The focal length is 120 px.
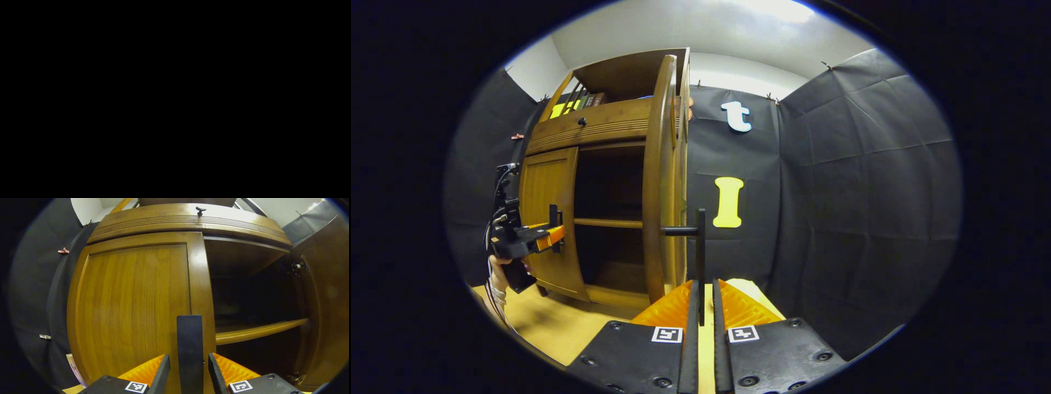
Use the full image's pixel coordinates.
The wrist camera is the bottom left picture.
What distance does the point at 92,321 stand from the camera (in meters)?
0.175

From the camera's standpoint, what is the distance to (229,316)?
1.681 feet

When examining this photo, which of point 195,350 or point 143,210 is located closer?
point 195,350

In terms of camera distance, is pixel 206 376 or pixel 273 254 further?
pixel 273 254

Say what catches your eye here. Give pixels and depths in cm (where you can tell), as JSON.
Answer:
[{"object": "small knob", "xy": [199, 209], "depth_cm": 21.1}, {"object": "shelf", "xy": [261, 330]}]

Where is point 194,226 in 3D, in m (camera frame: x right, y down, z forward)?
(0.036, -0.164, 0.211)

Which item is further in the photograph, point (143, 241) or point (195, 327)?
point (143, 241)

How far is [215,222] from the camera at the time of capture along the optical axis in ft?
0.702

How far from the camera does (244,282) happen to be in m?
0.527

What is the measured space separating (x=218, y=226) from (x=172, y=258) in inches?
5.43

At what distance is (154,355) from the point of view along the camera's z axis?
160 millimetres

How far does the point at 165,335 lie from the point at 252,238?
0.964ft

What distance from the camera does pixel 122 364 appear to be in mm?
157

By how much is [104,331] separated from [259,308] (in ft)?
1.742

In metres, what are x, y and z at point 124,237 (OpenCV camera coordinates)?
(-0.108, -0.137, 0.212)

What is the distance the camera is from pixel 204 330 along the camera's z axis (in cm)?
16.4

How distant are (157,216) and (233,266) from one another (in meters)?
0.305

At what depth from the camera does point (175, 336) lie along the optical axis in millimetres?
166
